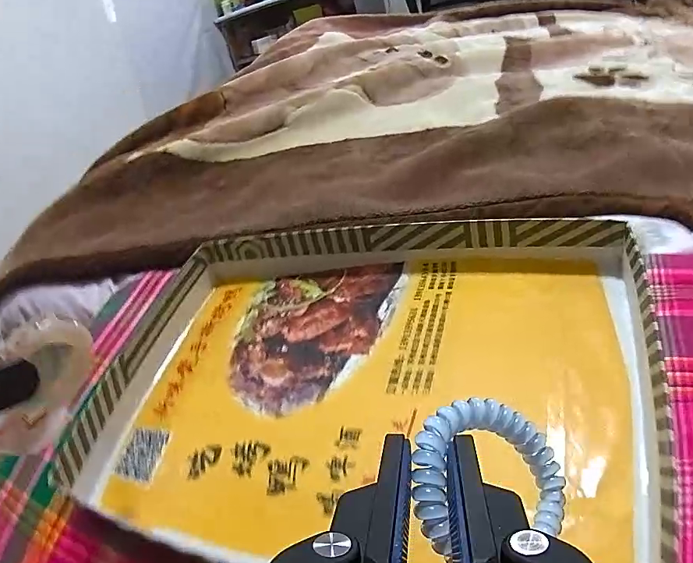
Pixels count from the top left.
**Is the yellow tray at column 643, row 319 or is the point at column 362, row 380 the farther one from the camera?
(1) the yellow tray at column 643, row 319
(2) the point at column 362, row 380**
(2)

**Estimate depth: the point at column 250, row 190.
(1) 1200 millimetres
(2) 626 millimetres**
(2)

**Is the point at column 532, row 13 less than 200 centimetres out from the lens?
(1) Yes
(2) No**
(1)

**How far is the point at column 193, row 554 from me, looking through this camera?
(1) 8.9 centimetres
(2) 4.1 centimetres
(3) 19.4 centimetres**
(3)

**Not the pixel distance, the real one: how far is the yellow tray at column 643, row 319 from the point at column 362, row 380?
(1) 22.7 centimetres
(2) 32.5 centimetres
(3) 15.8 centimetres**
(3)

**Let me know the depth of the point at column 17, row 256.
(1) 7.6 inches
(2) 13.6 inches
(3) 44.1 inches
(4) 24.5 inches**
(4)

